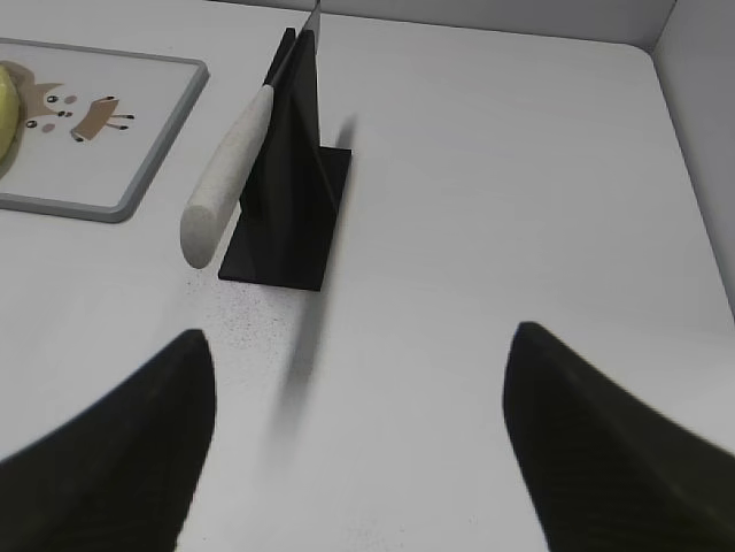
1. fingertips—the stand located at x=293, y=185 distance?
31.0 cm
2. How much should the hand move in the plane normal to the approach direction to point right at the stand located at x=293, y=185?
left: 4.7 cm and down: 5.2 cm
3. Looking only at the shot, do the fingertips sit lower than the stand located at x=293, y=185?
yes
